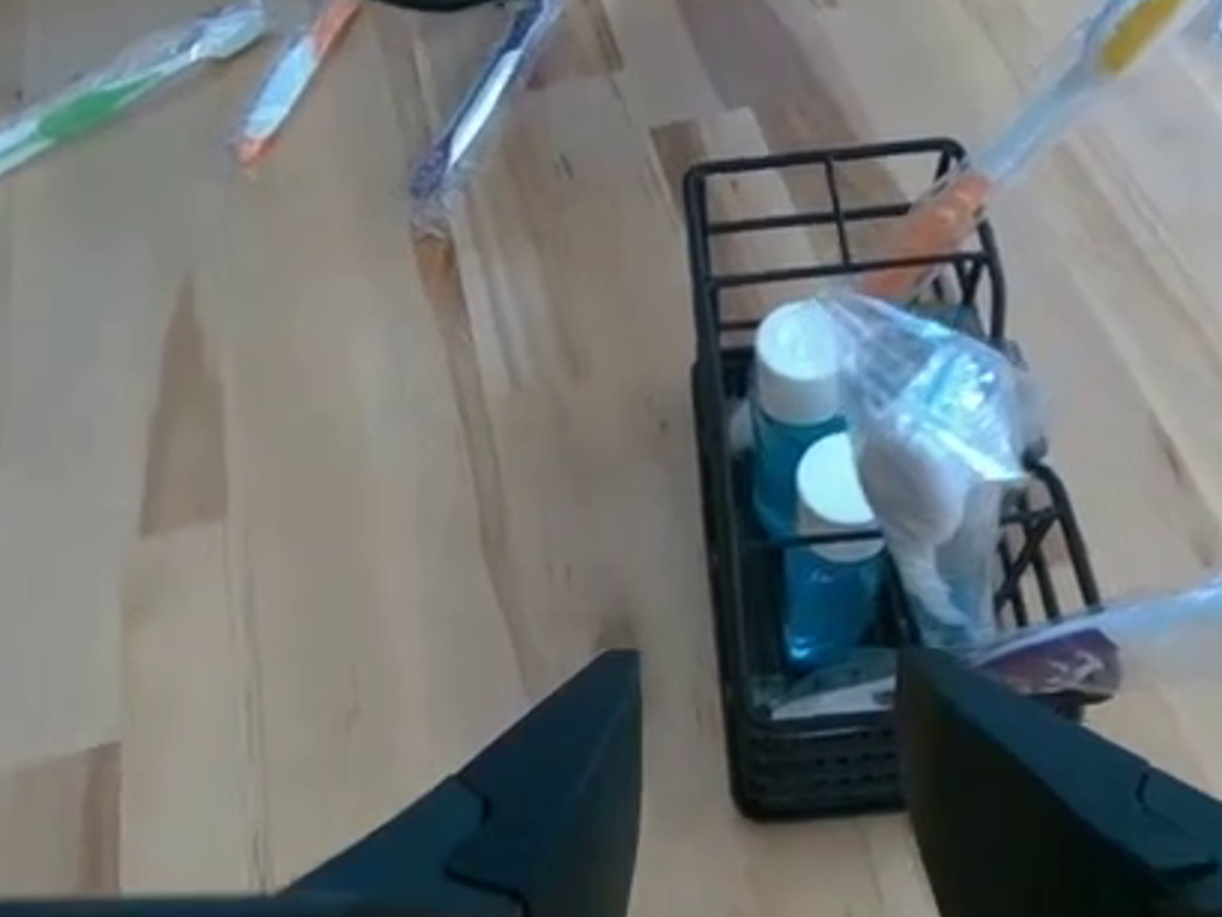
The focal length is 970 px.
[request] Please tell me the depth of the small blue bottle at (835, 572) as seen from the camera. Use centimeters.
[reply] Roughly 23.3 cm
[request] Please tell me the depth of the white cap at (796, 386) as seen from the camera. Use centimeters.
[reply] Roughly 22.1 cm
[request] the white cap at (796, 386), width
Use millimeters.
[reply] Roughly 18 mm
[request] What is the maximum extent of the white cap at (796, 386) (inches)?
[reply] Roughly 1.1 in
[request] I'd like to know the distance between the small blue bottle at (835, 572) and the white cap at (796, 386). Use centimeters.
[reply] Roughly 4.6 cm
